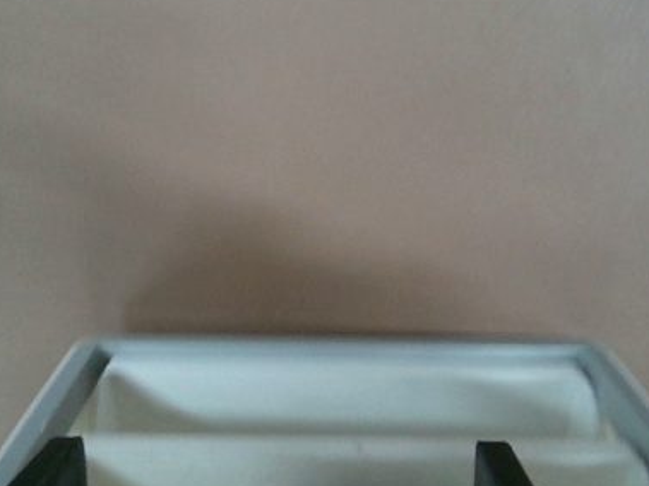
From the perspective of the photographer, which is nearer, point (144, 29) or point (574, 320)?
point (144, 29)

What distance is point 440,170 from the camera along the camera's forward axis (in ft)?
1.092

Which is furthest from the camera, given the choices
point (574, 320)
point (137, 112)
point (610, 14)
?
point (574, 320)

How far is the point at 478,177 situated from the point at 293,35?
11.5 centimetres

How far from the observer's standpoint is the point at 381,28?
0.311m

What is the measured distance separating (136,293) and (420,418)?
0.551ft

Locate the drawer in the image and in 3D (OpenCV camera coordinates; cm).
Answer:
[334,355], at (0.5, 5.9, 35.1)

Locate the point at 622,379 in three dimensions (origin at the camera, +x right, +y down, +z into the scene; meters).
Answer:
(0.146, 0.066, 0.325)

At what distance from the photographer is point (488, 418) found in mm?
353

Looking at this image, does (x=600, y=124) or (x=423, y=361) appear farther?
(x=423, y=361)

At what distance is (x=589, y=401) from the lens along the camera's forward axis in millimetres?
337

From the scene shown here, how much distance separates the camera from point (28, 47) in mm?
321

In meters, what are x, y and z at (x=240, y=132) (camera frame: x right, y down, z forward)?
(-0.042, -0.055, 0.331)

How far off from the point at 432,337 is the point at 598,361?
3.37 inches

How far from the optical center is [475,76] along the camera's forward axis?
316mm

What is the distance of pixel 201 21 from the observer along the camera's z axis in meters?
0.313

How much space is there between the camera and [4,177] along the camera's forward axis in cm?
34.5

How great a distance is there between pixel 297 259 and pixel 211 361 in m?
0.070
